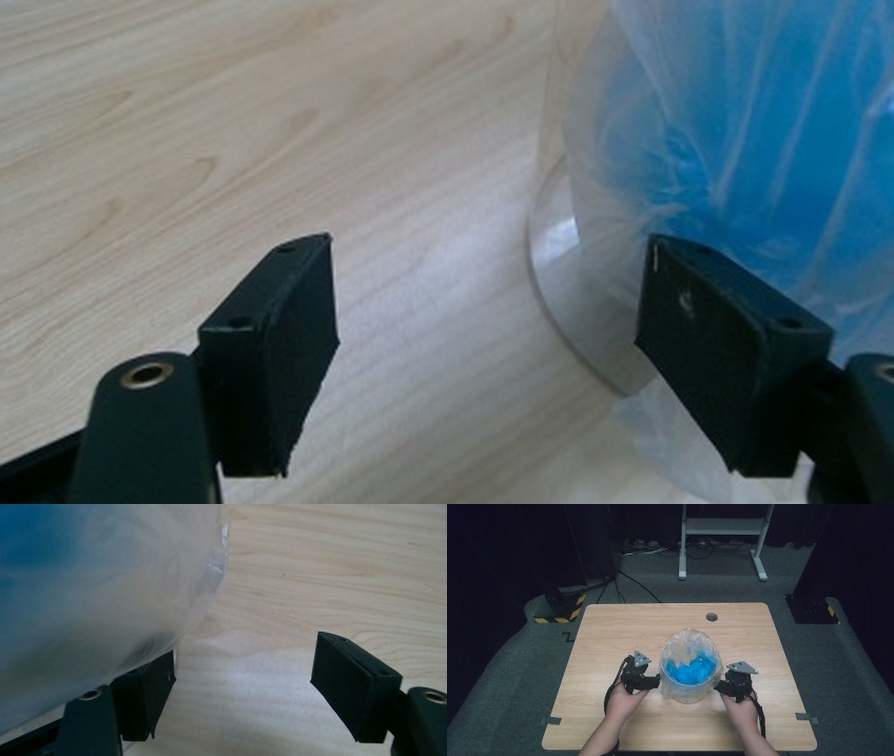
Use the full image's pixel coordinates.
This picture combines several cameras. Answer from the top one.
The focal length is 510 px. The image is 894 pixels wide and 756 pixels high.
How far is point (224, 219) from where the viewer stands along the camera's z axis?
200 mm

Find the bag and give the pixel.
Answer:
[763,111]

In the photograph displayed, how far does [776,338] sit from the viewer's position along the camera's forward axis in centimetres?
6.8

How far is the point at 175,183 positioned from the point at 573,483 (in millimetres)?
189

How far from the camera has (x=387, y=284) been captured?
0.616 ft

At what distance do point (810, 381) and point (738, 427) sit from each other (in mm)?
12

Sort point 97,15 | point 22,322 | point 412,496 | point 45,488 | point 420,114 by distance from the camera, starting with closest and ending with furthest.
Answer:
point 45,488 → point 412,496 → point 22,322 → point 420,114 → point 97,15

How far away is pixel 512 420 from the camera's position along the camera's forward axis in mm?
166

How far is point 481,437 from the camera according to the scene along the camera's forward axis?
0.163 metres

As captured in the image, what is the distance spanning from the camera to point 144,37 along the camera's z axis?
0.252m

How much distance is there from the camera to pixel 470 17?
26.2cm

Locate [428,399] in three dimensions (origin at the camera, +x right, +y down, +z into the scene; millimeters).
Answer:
(-6, 49, 168)

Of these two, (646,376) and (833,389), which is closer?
(833,389)

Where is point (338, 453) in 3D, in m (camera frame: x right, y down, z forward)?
(-0.034, 0.063, 0.160)

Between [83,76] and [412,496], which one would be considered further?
[83,76]

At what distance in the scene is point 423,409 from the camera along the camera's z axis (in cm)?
16.7

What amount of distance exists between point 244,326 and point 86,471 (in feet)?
0.077

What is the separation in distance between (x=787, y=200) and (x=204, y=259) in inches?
7.24
